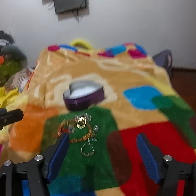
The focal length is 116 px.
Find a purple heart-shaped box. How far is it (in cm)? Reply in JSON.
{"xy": [85, 96], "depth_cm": 26.0}
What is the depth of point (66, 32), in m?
1.229
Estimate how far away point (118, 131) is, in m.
0.205
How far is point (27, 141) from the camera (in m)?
0.184
